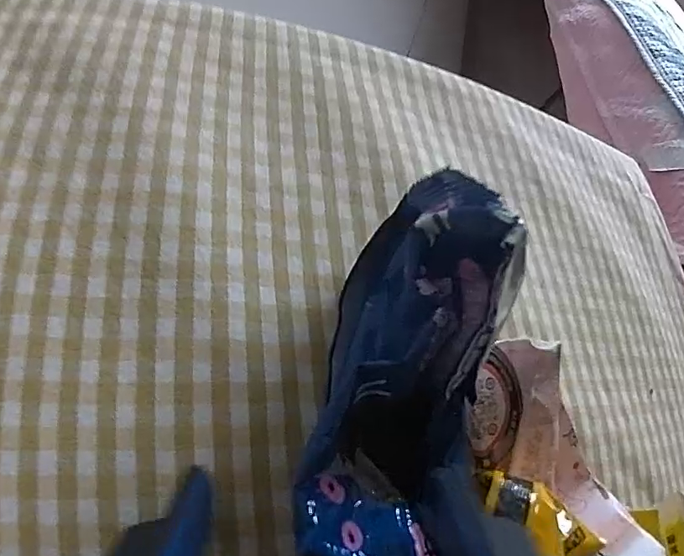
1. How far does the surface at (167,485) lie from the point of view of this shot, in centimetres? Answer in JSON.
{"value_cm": 11.6}
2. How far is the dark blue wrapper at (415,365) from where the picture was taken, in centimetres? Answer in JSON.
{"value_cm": 12.2}
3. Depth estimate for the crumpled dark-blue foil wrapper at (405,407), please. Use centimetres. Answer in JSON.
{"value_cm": 12.4}
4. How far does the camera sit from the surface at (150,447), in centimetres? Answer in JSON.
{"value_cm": 11.9}
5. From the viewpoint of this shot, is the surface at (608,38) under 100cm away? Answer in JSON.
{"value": true}
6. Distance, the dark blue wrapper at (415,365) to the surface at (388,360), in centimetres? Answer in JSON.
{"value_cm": 0.7}
